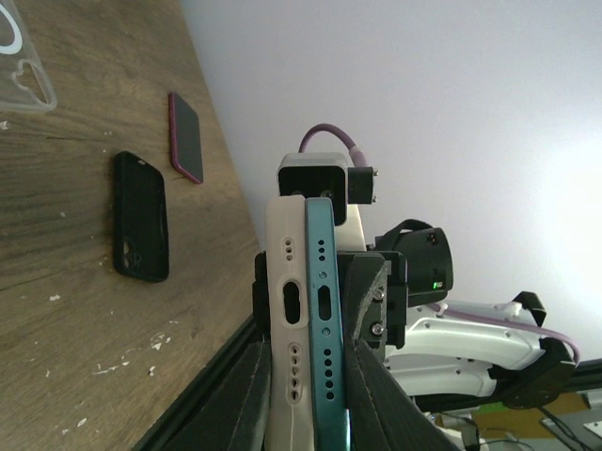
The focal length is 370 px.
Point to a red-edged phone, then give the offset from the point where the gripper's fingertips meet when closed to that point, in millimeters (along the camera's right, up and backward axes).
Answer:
[185, 136], offset (-189, 180, -486)

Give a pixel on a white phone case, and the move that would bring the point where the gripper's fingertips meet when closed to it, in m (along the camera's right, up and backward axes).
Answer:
(287, 319), offset (-0.005, 0.011, -0.002)

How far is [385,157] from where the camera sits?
740mm

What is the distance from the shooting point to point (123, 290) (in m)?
0.383

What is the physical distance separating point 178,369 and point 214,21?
2.268ft

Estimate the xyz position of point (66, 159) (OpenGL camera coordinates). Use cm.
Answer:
(-23.5, 6.9, -35.9)

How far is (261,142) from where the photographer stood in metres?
0.785

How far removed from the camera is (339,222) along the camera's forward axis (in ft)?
0.773

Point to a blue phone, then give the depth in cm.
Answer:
(324, 319), 9.5 cm

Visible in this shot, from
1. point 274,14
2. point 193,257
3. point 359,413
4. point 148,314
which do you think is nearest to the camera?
point 359,413

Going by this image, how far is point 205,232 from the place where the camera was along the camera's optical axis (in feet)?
1.880

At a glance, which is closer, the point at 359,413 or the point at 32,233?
the point at 359,413

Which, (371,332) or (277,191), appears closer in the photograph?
(371,332)

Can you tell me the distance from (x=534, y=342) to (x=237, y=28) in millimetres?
758

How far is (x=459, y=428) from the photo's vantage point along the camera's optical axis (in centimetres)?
78.9

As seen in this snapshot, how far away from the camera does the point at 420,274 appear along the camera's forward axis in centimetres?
30.4

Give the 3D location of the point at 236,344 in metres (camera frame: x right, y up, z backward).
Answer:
(-0.105, -0.178, -0.565)

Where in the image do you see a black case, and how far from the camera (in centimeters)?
[141,216], 43.3 centimeters

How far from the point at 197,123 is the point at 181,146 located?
89 mm

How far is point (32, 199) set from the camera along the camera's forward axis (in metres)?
0.313

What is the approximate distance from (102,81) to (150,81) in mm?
113
